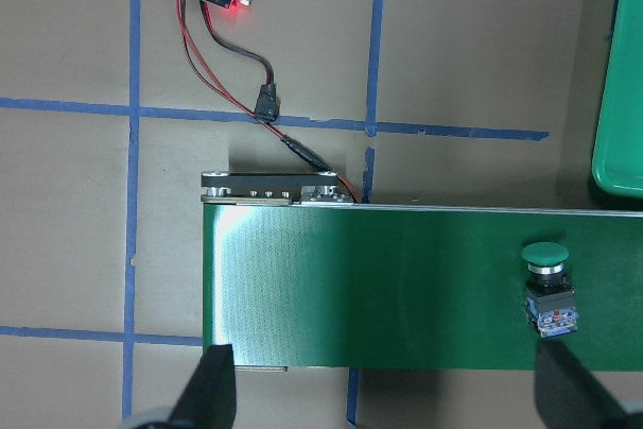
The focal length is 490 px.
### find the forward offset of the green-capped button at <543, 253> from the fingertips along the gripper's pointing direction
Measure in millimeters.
272 millimeters

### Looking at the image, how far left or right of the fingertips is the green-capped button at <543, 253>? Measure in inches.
right by 6.4 inches

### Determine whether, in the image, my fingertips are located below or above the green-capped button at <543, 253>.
below

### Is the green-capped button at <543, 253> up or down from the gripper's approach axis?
down

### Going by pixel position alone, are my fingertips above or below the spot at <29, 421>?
above

